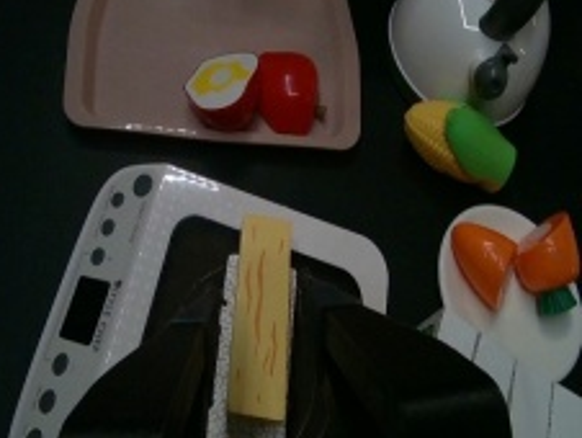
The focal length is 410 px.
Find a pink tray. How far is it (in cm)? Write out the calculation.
Location: (145, 16)
Endpoints: (69, 30), (356, 62)
Apparent size = sqrt((356 - 69)^2 + (62 - 30)^2) = 289 px
Real size: about 22.8 cm
Distance = focal length * real size / apparent size = 410 * 22.8 / 289 = 32.3 cm
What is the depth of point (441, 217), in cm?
30.2
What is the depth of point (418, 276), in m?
0.283
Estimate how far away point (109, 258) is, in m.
0.235
